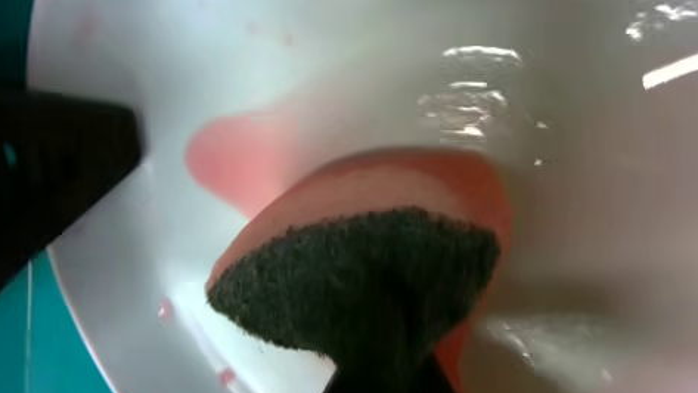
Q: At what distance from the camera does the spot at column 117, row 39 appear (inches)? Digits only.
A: 4.2
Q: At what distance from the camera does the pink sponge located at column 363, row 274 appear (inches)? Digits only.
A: 3.0
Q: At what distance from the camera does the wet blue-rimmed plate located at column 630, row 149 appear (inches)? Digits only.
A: 3.3
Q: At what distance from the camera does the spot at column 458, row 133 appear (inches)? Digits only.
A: 3.6
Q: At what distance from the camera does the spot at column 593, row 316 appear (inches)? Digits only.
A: 3.7
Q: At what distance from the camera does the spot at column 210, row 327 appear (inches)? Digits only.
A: 5.1
